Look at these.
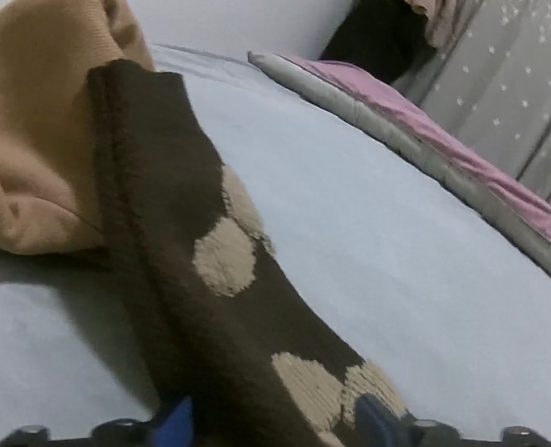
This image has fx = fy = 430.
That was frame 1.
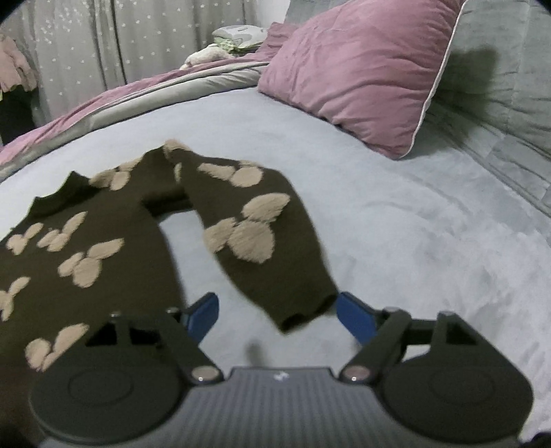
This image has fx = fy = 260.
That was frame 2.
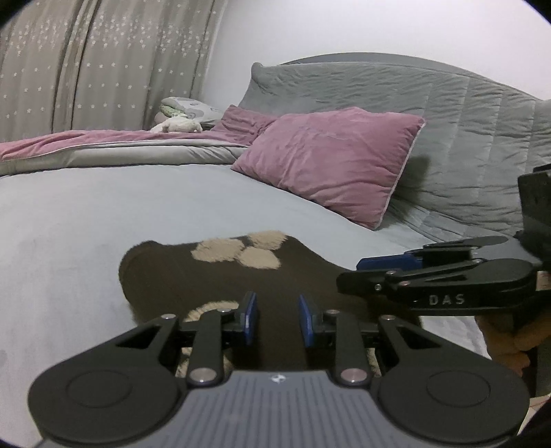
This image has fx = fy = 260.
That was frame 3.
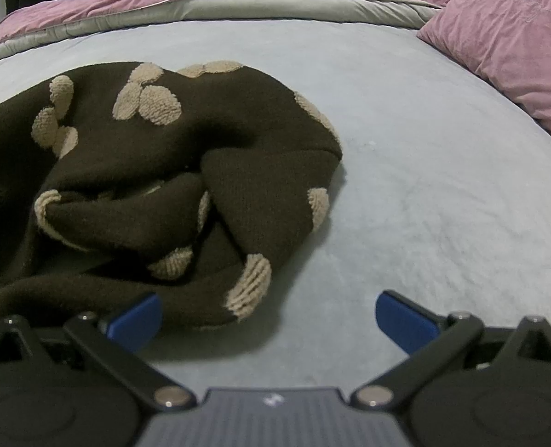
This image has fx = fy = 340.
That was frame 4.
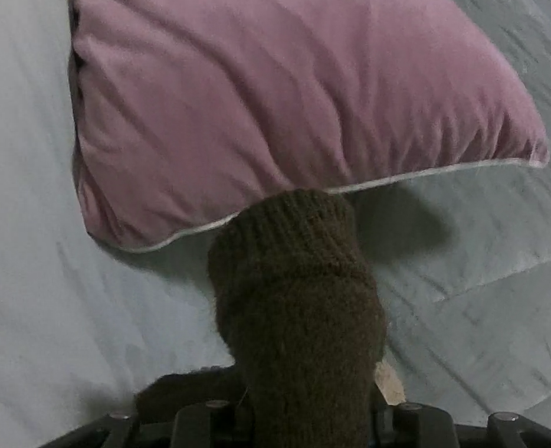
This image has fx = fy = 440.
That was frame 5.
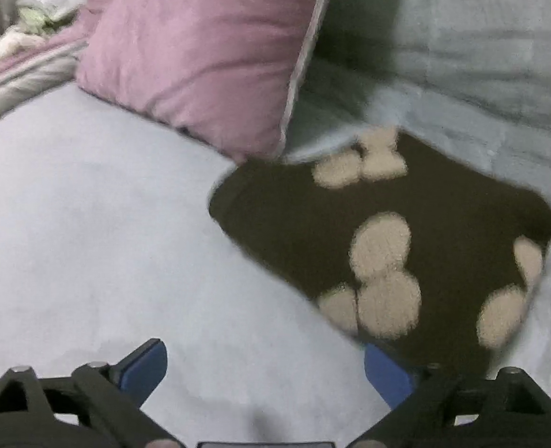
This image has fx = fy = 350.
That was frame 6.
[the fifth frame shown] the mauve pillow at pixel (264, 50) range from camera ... 0.28 meters.
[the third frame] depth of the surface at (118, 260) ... 0.31 meters.
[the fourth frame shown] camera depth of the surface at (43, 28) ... 0.80 meters.
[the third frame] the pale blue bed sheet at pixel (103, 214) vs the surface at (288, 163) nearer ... The pale blue bed sheet at pixel (103, 214).
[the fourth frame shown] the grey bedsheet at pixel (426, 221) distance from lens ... 0.31 meters.
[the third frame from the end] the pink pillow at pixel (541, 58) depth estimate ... 0.42 meters.
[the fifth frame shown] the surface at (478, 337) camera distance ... 0.42 meters.
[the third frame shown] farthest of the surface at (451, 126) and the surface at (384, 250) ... The surface at (451, 126).
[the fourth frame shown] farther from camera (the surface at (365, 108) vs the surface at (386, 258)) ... The surface at (365, 108).
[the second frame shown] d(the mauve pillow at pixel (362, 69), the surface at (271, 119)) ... 0.25 meters.
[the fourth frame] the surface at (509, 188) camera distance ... 0.34 meters.
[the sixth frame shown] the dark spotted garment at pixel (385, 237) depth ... 0.23 meters.
